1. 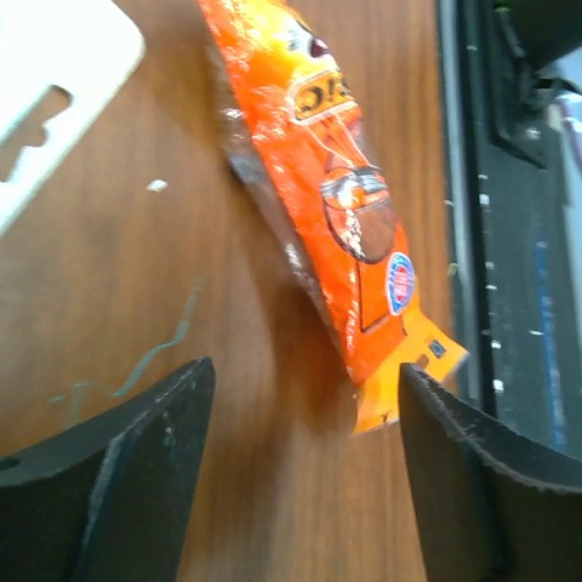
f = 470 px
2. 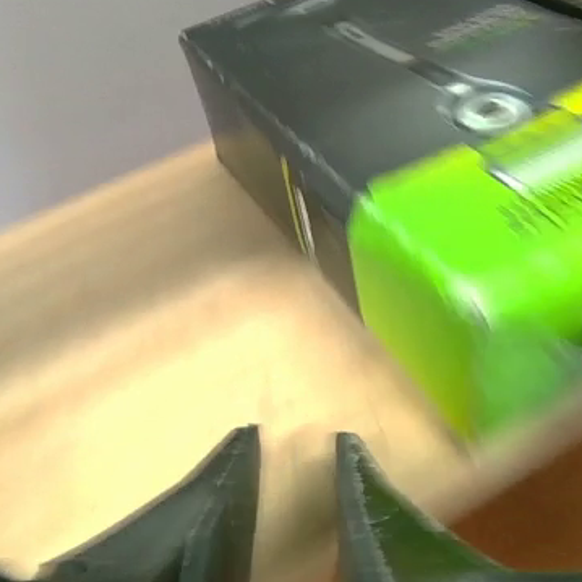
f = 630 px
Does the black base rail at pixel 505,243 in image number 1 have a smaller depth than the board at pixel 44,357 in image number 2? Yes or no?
No

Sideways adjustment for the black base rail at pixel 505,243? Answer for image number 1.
Right: 12.0 cm

